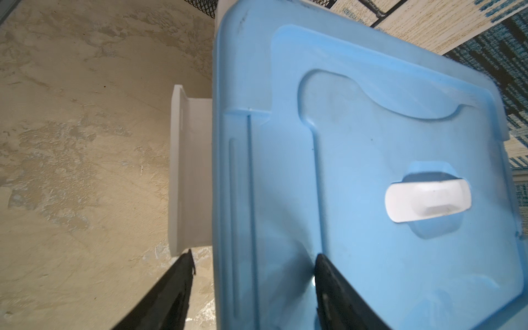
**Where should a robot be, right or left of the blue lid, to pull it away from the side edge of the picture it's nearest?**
Left

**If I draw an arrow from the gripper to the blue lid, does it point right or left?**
Right

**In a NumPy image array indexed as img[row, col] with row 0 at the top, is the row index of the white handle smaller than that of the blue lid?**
No

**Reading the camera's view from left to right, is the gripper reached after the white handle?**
No

